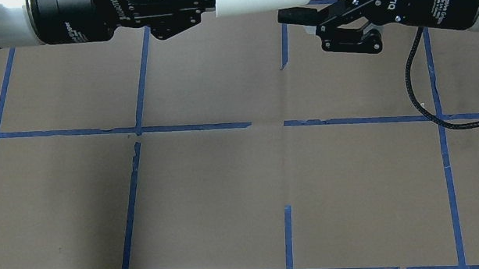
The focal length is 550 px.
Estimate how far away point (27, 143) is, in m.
0.90
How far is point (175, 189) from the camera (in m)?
0.85
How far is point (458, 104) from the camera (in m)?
0.88
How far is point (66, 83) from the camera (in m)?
0.94
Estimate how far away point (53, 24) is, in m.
0.48
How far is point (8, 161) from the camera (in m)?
0.88
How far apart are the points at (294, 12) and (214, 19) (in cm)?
47.7
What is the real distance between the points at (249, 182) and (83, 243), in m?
0.27
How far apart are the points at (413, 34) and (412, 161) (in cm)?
23.8
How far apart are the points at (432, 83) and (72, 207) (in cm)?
60.9
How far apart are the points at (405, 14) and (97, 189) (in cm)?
57.4
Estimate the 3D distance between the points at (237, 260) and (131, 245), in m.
0.16
